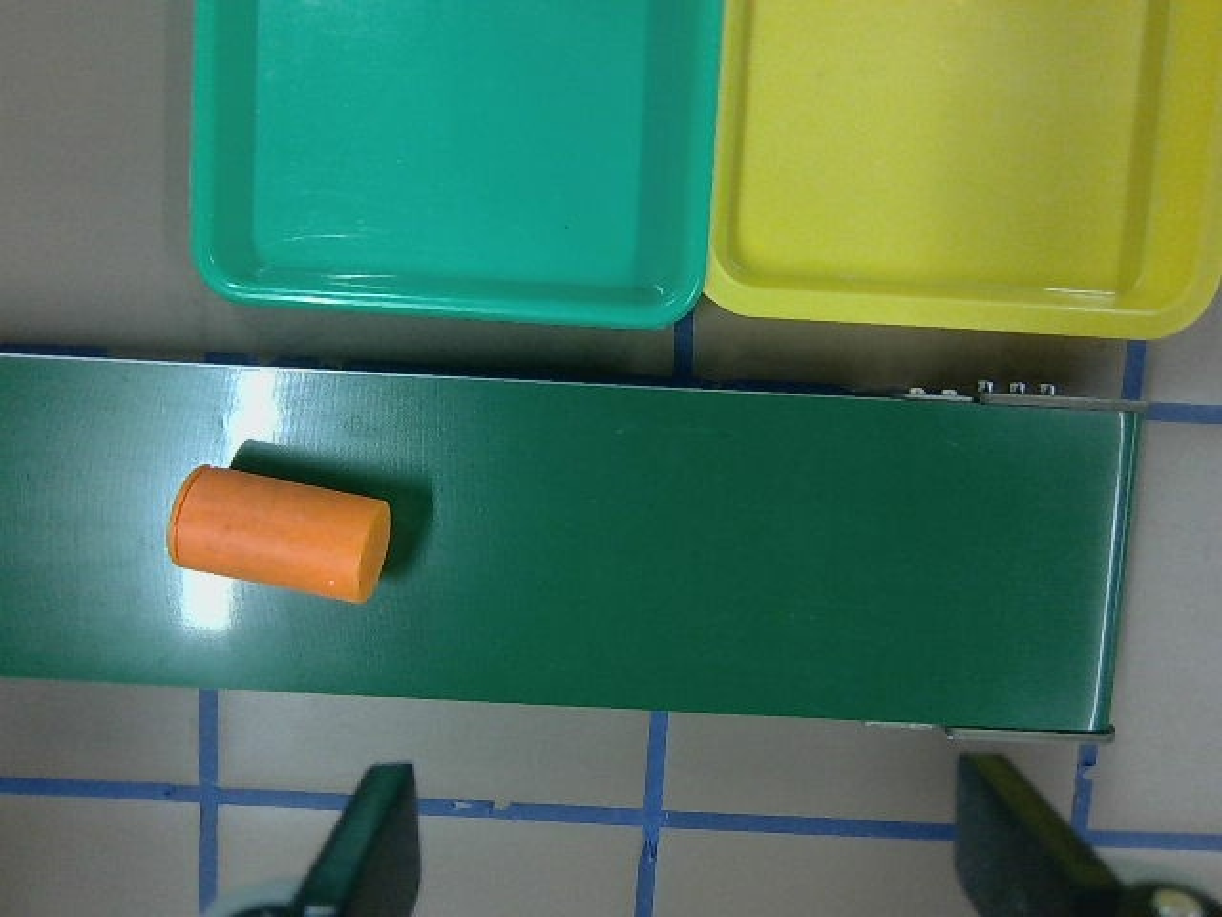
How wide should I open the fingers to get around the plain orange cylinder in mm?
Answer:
around 44mm
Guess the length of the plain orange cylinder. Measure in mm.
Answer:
around 91mm
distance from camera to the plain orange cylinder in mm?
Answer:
around 377mm
